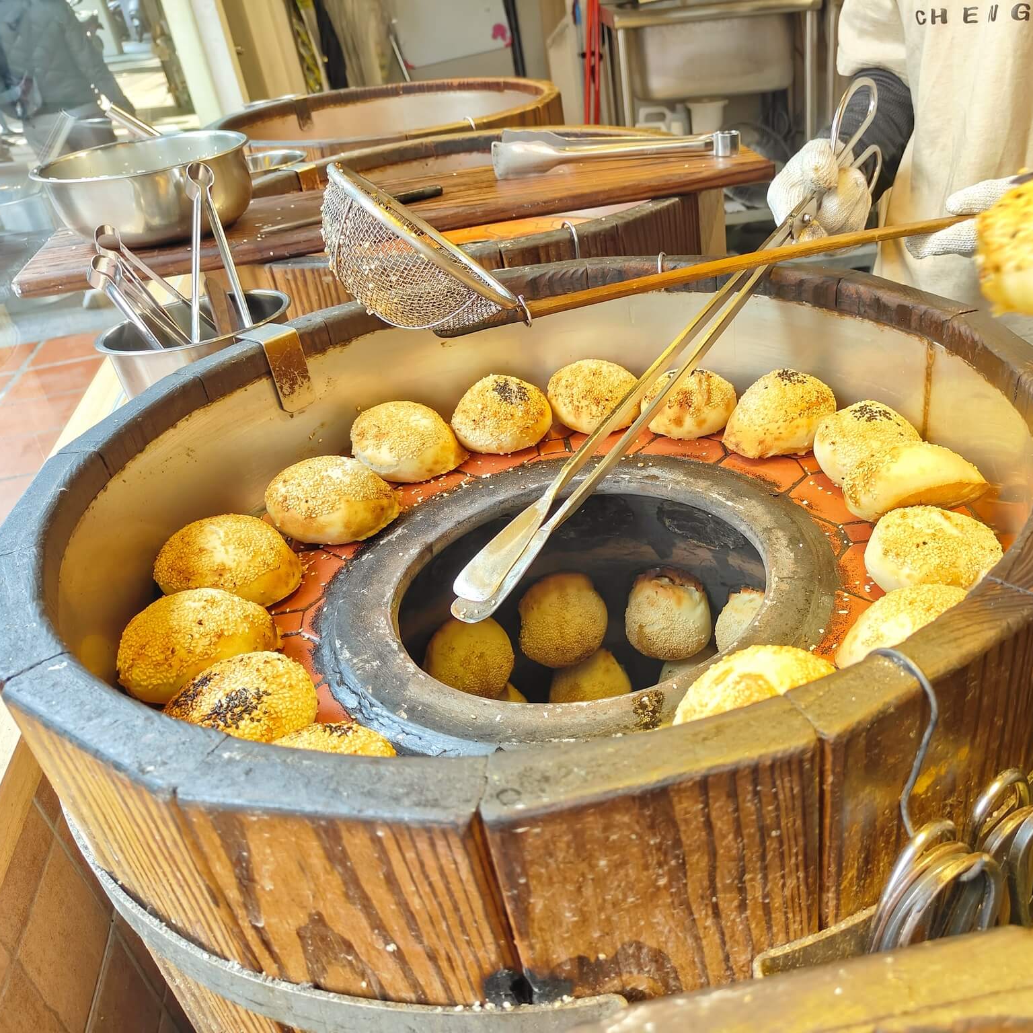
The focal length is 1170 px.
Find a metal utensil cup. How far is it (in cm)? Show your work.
Position in the image: (173, 358)
Edge pixels: (113, 365), (288, 303)
Size in the image = √((288 - 113)² + (365 - 303)²) = 186 px
Real size ≈ 16.3 cm
Depth = focal length · real size / size in the image = 1170 · 16.3 / 186 = 102.5 cm
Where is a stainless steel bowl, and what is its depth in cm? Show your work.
Position in the image: (146, 185)
Edge pixels: (50, 196), (249, 171)
Size in the image = √((249 - 50)² + (196 - 171)²) = 201 px
Real size ≈ 21.3 cm
Depth = focal length · real size / size in the image = 1170 · 21.3 / 201 = 124.0 cm
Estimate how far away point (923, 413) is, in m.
1.003
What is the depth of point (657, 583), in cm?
106.9
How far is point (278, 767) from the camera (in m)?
0.613
